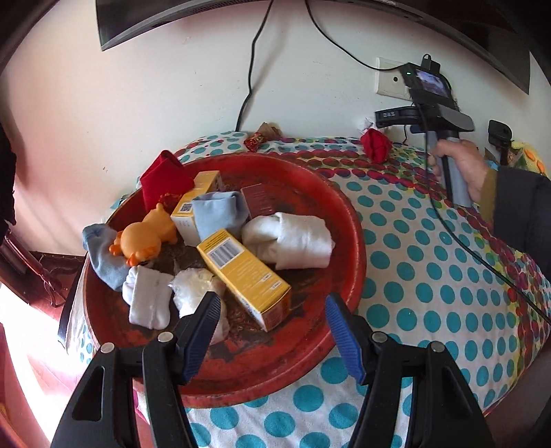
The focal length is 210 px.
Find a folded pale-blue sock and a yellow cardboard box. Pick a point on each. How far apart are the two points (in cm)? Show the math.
Folded pale-blue sock: at (221, 214), depth ≈ 18.9 cm
Yellow cardboard box: at (245, 272), depth ≈ 15.8 cm
Gap across the image ≈ 5.4 cm
Depth gap = 18.9 − 15.8 = 3.1 cm
Total distance = √(gap across the image² + depth gap²) = √(5.4² + 3.1²) = 6.2 cm
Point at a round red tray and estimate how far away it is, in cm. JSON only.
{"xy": [344, 220], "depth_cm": 21.6}
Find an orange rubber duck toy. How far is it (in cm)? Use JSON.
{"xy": [148, 237], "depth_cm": 19.5}
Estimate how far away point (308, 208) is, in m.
0.27
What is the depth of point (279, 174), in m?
0.30
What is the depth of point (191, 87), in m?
0.34
